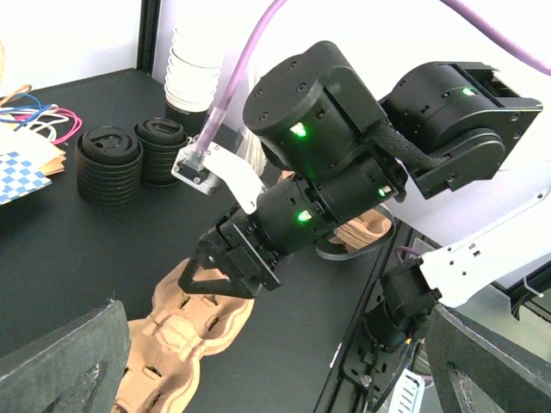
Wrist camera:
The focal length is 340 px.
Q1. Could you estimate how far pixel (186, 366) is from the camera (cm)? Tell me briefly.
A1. 34.4 centimetres.

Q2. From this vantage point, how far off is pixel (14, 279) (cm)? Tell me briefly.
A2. Somewhere near 39.7 centimetres.

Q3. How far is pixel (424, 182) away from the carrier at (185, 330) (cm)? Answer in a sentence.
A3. They're about 28.0 centimetres apart.

